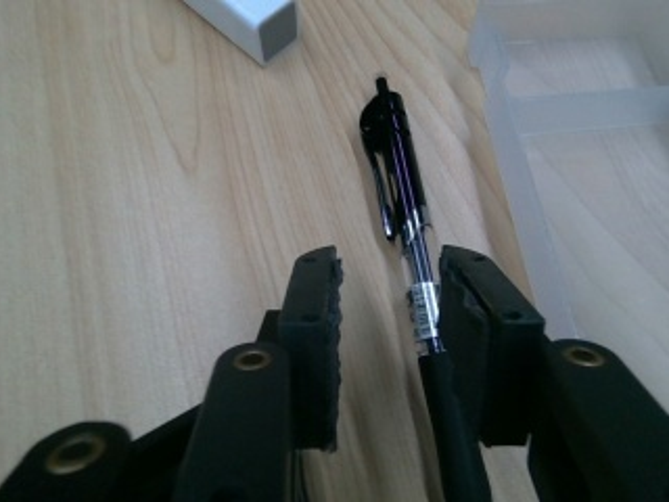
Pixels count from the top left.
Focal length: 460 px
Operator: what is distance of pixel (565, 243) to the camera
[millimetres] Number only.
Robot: 141
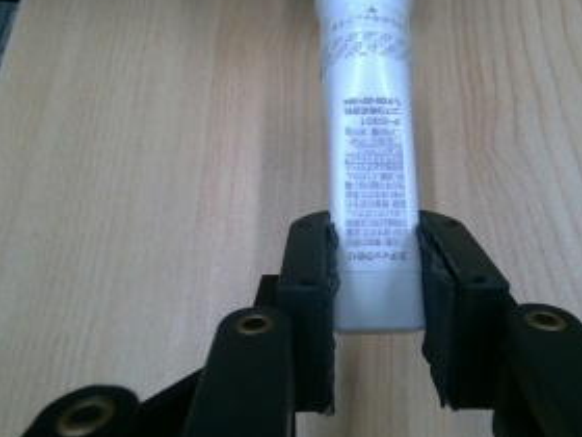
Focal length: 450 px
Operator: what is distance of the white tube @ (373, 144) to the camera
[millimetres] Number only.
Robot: 93
